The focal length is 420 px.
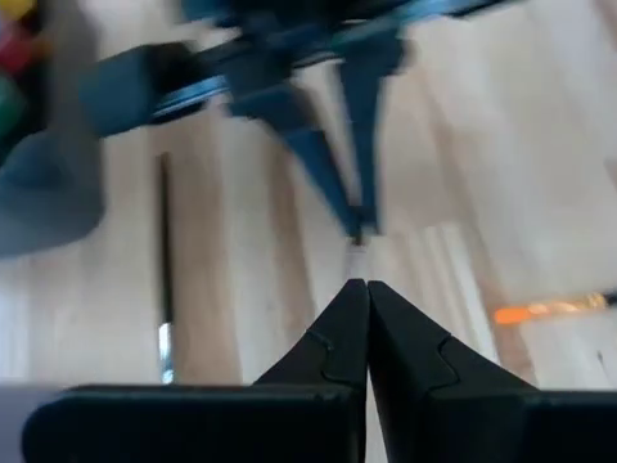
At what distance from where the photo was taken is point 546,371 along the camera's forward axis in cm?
20.4

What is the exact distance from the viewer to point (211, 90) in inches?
7.09

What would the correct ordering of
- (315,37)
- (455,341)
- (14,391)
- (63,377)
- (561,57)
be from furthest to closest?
(561,57) → (63,377) → (14,391) → (315,37) → (455,341)

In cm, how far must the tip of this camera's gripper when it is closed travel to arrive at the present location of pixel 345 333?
3.6

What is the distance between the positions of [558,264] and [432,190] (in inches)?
3.12

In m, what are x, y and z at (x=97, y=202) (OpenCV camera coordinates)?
(-0.123, -0.017, 0.247)

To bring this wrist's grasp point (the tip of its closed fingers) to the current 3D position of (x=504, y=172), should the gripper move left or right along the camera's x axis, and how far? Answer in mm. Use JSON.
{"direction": "right", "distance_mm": 101}

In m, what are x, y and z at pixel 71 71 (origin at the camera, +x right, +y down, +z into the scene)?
(-0.137, -0.093, 0.247)

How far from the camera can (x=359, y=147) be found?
0.168 metres

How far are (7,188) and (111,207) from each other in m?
0.074

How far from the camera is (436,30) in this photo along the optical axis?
0.279 m

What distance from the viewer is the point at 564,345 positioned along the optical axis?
0.678 ft

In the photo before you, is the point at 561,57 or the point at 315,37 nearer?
the point at 315,37

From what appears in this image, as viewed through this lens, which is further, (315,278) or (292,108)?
(315,278)

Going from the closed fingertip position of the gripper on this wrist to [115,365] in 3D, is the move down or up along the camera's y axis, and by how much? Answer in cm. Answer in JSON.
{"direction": "down", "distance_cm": 5.2}

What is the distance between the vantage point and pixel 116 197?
25.9cm

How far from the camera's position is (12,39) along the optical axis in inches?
8.11

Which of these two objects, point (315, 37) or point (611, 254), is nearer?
point (315, 37)

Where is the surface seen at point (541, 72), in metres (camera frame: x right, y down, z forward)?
(0.150, -0.102, 0.260)

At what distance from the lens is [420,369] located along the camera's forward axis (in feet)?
0.202

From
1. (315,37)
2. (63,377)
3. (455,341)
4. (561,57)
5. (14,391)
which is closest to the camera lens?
(455,341)

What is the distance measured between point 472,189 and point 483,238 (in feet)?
0.099

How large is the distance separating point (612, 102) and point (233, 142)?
0.238 meters

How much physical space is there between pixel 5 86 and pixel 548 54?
0.307 metres

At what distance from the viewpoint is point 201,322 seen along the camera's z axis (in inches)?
9.05

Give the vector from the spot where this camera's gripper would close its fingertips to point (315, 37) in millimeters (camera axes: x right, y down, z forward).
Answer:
(-13, -91, 45)
